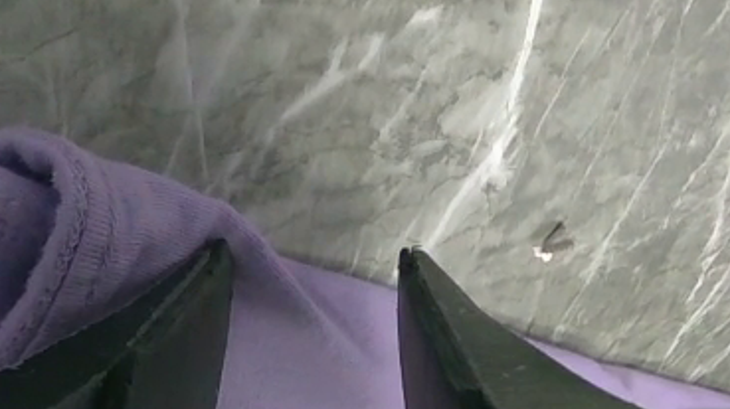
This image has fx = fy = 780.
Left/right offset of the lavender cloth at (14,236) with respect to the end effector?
1.6 in to the left
